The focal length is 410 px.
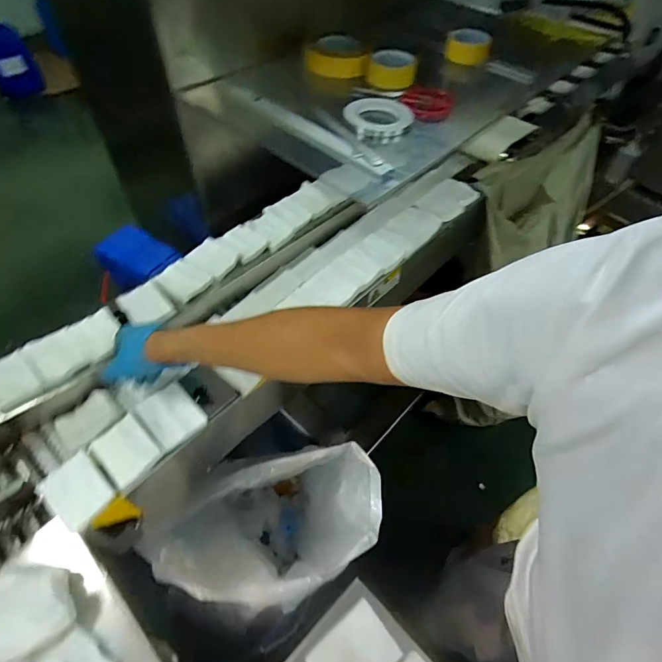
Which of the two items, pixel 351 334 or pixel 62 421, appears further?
pixel 62 421

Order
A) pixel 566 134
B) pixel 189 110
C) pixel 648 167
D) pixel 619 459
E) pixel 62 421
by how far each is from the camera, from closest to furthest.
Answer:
pixel 619 459
pixel 62 421
pixel 189 110
pixel 566 134
pixel 648 167

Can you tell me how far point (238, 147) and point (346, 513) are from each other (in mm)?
749

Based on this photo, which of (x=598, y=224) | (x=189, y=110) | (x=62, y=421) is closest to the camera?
(x=62, y=421)

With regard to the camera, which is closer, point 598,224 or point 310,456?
point 310,456

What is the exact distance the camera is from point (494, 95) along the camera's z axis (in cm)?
81.0

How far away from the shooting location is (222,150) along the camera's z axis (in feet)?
2.73

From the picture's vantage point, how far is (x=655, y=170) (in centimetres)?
160.7

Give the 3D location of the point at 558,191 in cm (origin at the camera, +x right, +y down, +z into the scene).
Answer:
(72.6, -44.5, 131.3)

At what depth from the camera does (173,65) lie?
76.3 cm

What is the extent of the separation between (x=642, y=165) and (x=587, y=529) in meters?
1.86

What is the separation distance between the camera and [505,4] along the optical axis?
0.40 m

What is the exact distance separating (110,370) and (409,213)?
66.2 centimetres

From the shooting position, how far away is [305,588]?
65.1 cm

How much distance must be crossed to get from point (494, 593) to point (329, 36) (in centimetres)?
99.2

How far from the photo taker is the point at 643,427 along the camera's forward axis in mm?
214

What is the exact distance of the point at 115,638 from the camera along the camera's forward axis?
0.51m

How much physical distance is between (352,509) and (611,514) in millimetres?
612

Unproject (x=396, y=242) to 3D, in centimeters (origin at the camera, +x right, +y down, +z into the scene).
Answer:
(13.4, -18.1, 84.0)

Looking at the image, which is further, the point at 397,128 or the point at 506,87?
the point at 506,87

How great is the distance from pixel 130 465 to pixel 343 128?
1.995ft

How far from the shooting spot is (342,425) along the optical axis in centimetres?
142.7

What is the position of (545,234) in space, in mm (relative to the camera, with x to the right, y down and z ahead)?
(696, -313, 1338)
